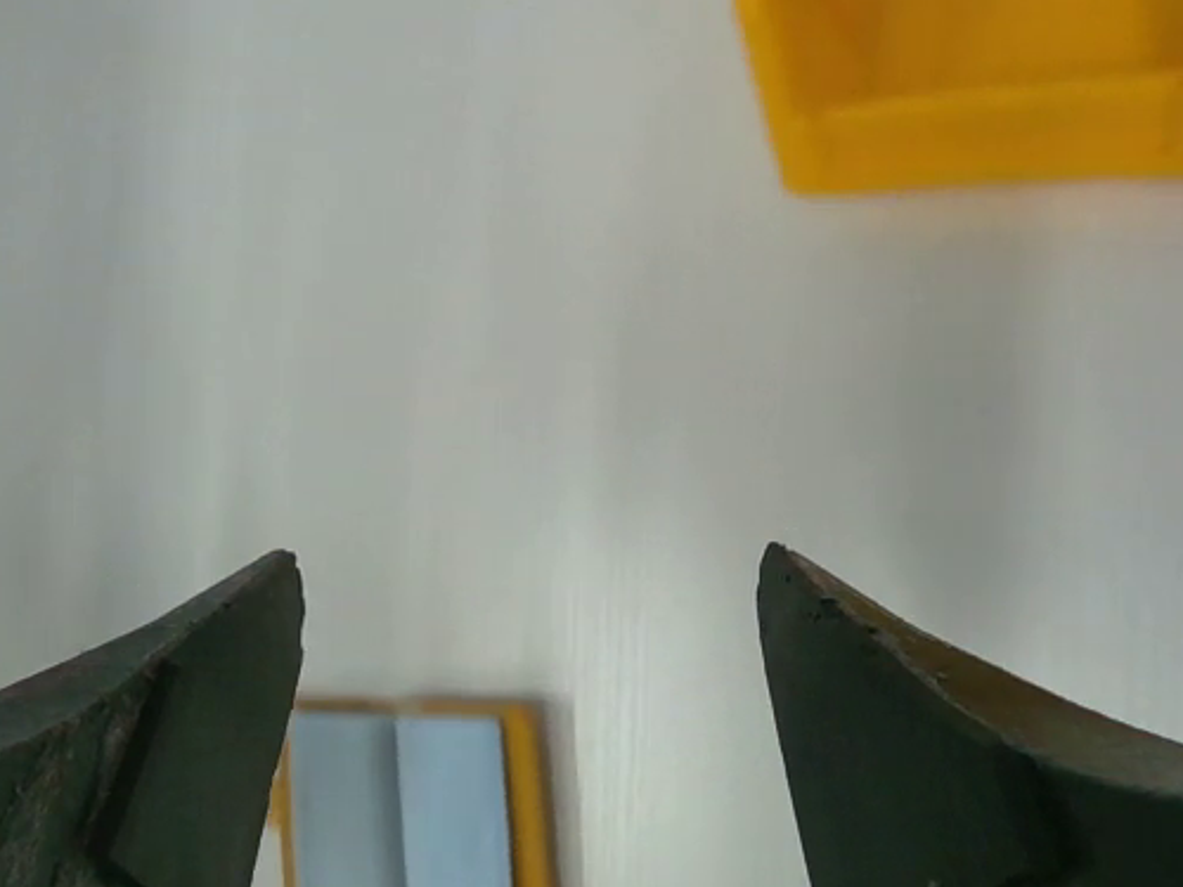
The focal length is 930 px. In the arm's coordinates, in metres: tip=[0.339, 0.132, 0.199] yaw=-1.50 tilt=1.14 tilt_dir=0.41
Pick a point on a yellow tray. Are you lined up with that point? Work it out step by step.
Yellow tray: at (1068, 43)
Spot straight below the gripper: (862, 581)
Gap right in the image ≈ 0.071 m
Gap up in the image ≈ 0.158 m
Image right, in the arm's axes = (cos(yaw), sin(yaw)) = (cos(-1.50), sin(-1.50)) = (0.071, -0.997)
Image up, in the arm's axes = (-sin(yaw), cos(yaw)) = (0.997, 0.071)
Move = gap right · image right + gap up · image up = 0.071 · (0.071, -0.997) + 0.158 · (0.997, 0.071) = (0.163, -0.060) m
Goal = tip + move = (0.339, 0.132) + (0.163, -0.060) = (0.502, 0.072) m
Distance to move = √(0.163² + (-0.060)²) = 0.174 m
Lined up (within 0.02 m)? 0.174 ≥ 0.02, so no
